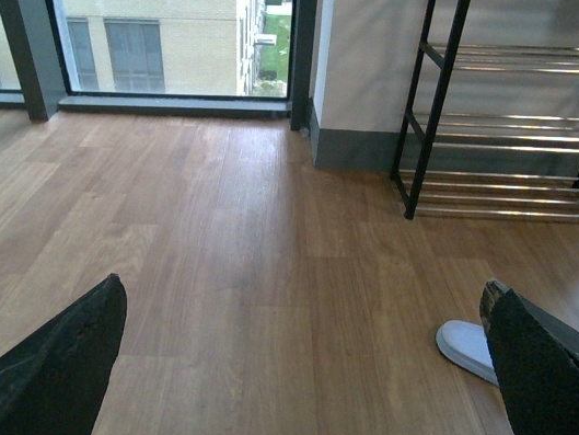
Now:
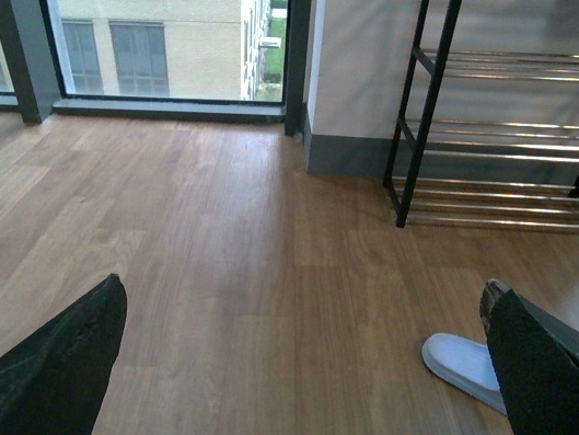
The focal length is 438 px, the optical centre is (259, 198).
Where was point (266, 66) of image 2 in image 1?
[261, 63]
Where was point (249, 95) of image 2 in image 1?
[245, 92]
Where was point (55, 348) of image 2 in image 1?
on the gripper
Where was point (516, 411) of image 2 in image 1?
on the gripper
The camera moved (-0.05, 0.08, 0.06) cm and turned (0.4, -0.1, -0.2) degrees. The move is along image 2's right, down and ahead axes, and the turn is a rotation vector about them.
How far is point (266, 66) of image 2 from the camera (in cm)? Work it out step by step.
Same point in image 1: (261, 63)
Lens distortion: small
Corrected for the turn = (261, 63) rotated by (-0.4, 0.1, 0.2) degrees = (262, 66)
Disparity in x = 262 - 266 = -4 px, too small to triangulate
Depth ≈ 154.8 cm
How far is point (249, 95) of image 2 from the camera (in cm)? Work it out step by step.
Same point in image 1: (245, 92)
Lens distortion: small
Corrected for the turn = (245, 92) rotated by (-0.4, 0.1, 0.2) degrees = (246, 95)
Disparity in x = 246 - 249 = -3 px, too small to triangulate
Depth ≈ 160.5 cm
